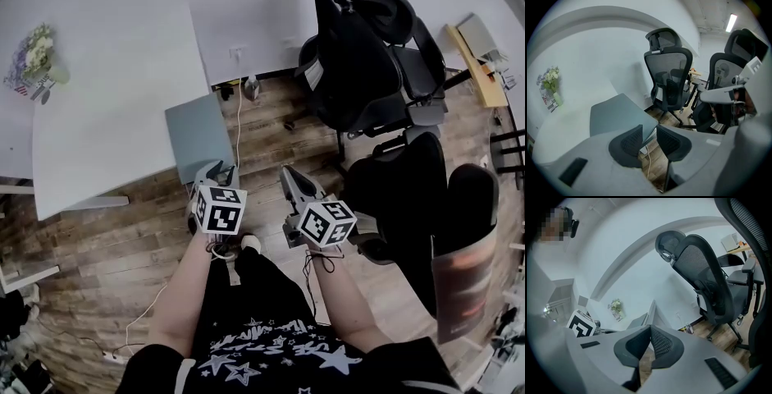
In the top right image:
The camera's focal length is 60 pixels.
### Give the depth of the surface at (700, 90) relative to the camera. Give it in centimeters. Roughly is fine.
approximately 52 centimeters

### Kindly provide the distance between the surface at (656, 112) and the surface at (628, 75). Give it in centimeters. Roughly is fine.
approximately 86 centimeters

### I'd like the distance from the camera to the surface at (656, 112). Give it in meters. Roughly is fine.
approximately 1.17 meters

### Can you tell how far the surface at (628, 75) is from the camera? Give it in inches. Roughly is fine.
approximately 26 inches

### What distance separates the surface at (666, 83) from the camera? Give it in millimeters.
approximately 601 millimeters

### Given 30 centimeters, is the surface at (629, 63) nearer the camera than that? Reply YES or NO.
NO

